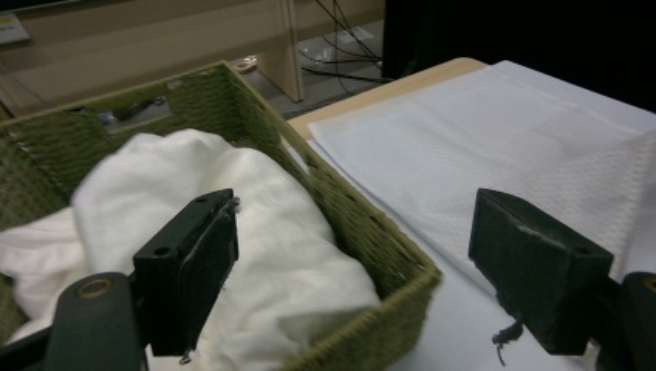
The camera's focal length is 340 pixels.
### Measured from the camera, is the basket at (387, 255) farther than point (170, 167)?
no

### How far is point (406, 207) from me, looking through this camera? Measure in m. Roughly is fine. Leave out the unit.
0.39

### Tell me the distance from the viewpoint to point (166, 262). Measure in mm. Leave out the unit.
67

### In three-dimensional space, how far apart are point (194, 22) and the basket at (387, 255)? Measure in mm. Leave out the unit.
1606

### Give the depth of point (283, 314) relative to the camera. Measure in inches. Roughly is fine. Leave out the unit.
8

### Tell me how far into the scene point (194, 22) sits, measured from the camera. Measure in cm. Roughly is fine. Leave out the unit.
149

